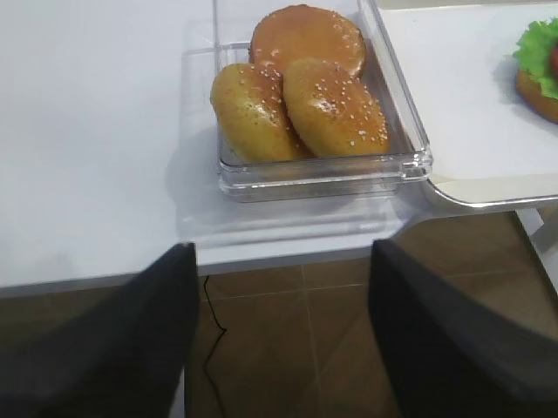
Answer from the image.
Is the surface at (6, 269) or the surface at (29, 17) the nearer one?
the surface at (6, 269)
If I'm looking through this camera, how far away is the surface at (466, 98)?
0.365 m
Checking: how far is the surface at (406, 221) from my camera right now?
0.297 m
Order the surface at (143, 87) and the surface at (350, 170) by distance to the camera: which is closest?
the surface at (350, 170)
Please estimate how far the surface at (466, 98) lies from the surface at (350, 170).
0.169 m
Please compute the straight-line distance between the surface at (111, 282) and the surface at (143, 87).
0.173 m
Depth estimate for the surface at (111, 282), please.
0.278 m
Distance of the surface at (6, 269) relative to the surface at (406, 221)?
0.266 m
